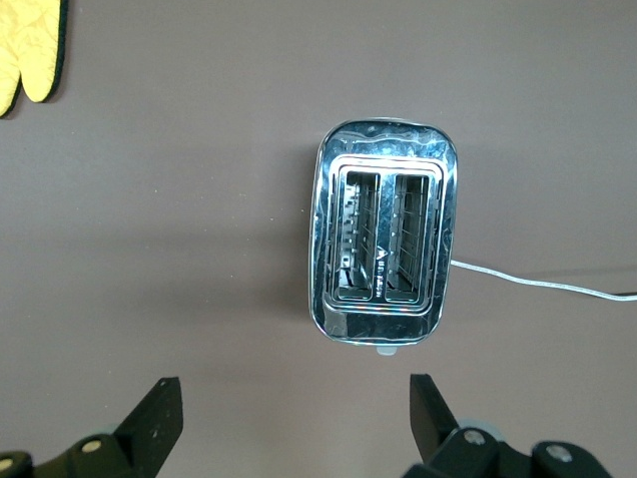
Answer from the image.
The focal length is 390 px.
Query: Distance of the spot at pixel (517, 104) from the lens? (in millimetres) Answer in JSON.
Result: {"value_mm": 569}
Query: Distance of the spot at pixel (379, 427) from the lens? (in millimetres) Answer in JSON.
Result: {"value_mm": 634}
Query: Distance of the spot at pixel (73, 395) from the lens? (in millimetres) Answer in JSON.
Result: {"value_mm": 628}
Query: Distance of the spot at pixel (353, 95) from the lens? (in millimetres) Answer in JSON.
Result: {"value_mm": 569}
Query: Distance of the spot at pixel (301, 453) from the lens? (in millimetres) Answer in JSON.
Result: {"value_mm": 640}
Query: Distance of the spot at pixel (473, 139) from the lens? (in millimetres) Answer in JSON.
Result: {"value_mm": 576}
